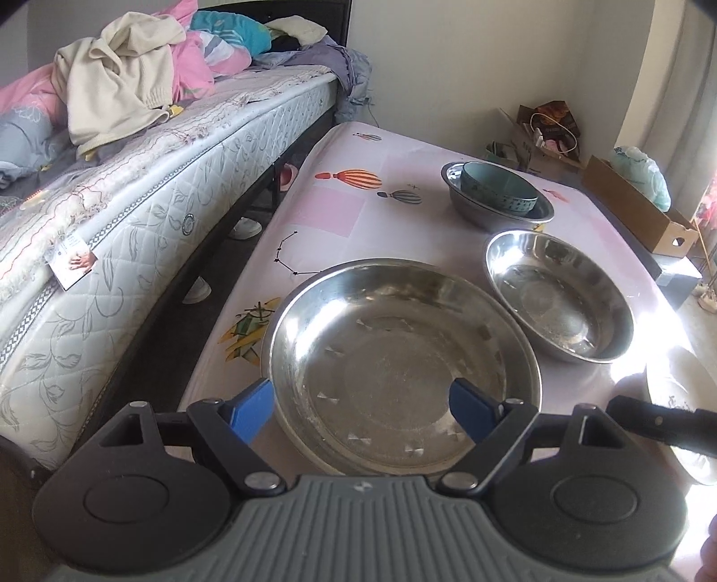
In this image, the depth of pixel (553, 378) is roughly 26.0cm.
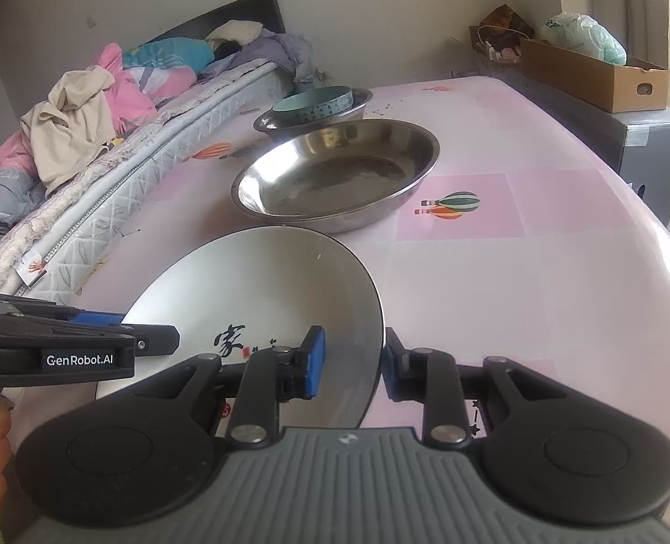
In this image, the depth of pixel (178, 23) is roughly 157.3cm.
